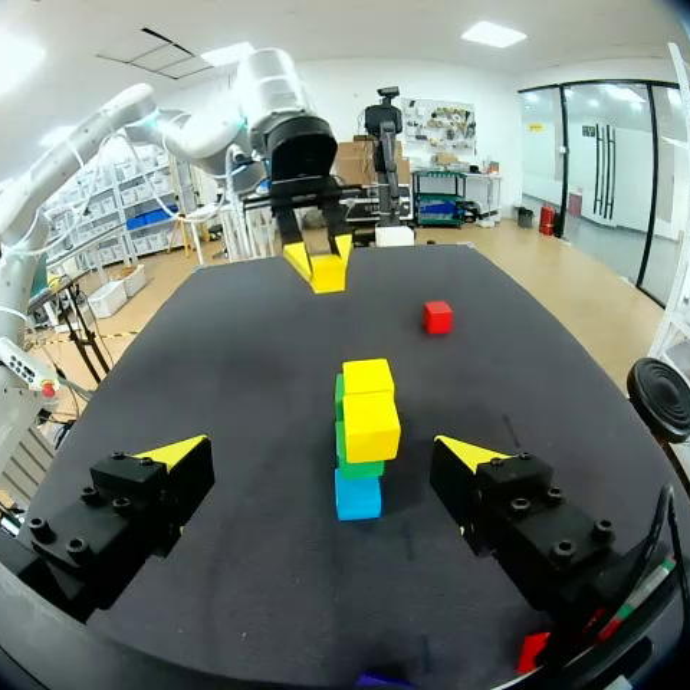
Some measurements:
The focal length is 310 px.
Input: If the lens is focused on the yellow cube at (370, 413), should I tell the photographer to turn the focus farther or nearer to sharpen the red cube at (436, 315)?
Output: farther
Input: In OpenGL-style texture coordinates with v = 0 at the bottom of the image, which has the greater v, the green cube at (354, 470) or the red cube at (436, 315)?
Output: the red cube
